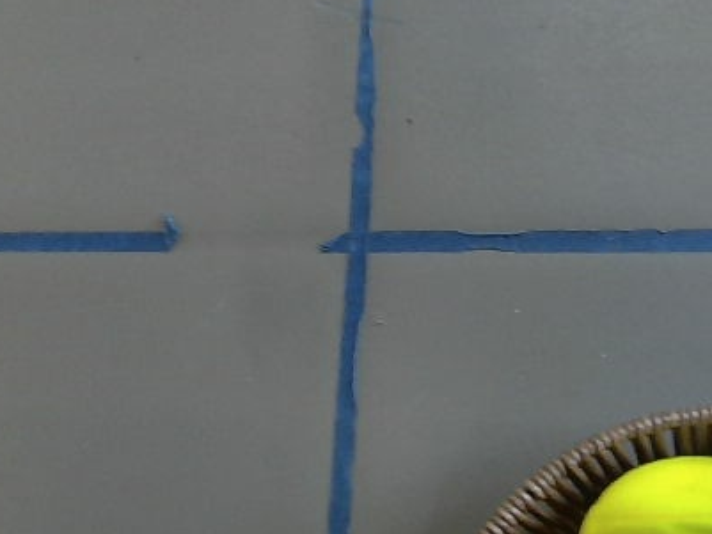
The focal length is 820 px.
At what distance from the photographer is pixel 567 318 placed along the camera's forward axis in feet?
1.149

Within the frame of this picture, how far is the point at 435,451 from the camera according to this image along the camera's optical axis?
35.1cm

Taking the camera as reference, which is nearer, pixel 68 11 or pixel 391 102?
pixel 391 102

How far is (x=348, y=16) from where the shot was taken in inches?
15.78

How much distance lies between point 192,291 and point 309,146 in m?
0.088

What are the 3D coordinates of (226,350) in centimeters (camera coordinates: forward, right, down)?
(38.1, -6.0, 3.9)

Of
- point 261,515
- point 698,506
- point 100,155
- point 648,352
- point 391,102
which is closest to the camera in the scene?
point 698,506

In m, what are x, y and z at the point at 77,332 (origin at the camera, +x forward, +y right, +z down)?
(0.399, -0.133, 0.032)

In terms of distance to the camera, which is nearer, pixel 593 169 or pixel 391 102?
pixel 593 169

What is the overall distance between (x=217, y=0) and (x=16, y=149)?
125 mm

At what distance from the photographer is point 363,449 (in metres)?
0.358

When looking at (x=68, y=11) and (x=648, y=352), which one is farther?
(x=68, y=11)

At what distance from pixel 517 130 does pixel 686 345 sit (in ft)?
0.394

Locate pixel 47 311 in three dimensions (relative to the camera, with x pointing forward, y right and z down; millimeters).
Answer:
(405, -149, 22)

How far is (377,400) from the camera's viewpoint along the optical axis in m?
0.361

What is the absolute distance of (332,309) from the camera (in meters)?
0.374

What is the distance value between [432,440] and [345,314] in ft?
0.226

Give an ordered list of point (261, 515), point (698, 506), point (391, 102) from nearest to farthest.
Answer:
point (698, 506), point (261, 515), point (391, 102)

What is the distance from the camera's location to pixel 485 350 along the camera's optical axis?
0.355m

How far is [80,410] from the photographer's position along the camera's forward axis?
1.282ft

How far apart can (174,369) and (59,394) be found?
58 millimetres

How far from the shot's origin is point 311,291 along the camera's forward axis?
378 mm

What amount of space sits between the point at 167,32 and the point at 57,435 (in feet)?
0.667
